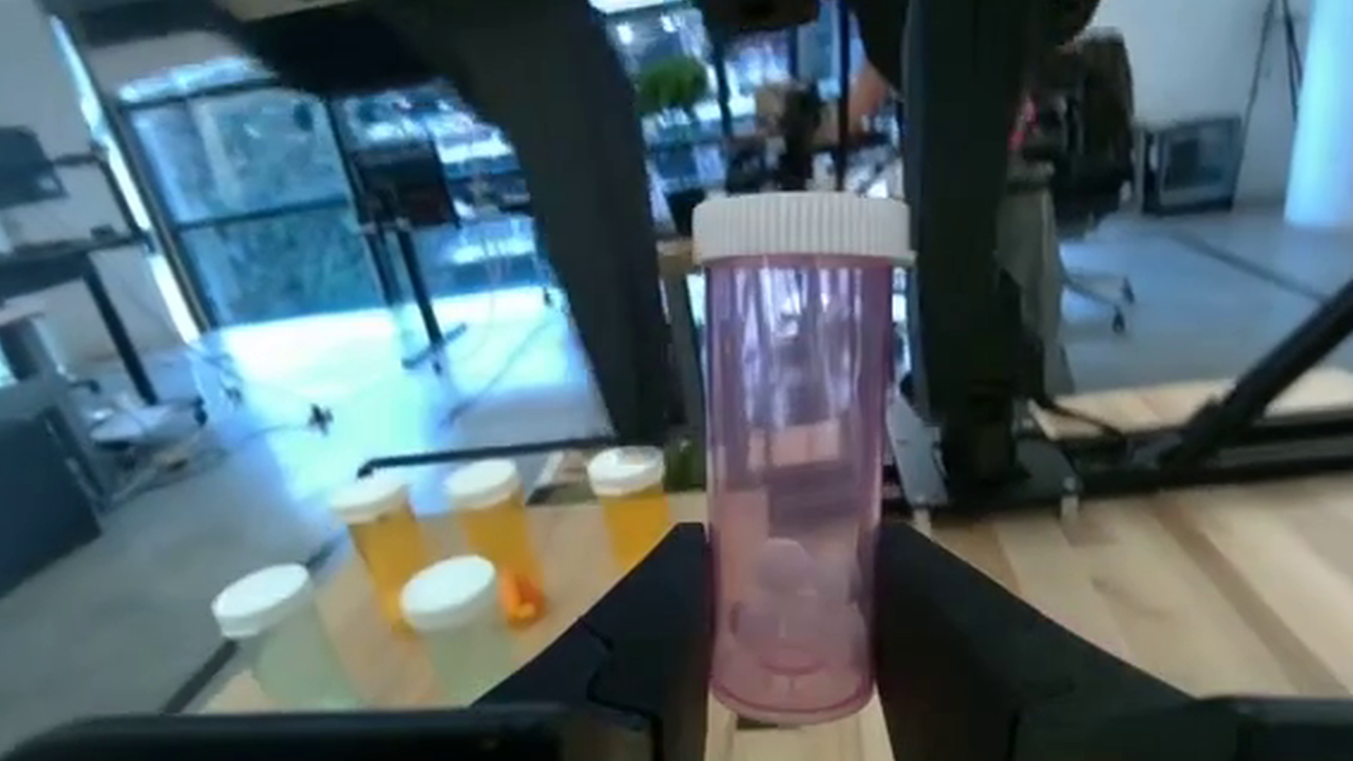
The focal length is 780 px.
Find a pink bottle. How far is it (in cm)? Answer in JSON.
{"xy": [800, 251], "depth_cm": 8.3}
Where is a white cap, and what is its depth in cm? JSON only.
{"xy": [268, 595], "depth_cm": 22.7}
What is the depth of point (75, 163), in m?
3.438
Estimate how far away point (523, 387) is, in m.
3.580
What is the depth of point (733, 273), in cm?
8.6
